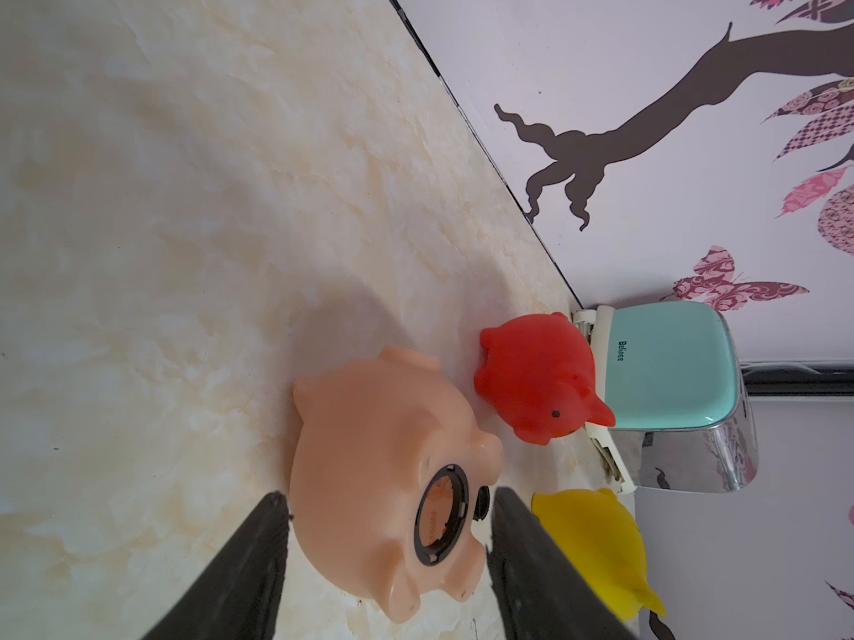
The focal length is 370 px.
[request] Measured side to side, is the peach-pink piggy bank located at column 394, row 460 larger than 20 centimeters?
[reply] no
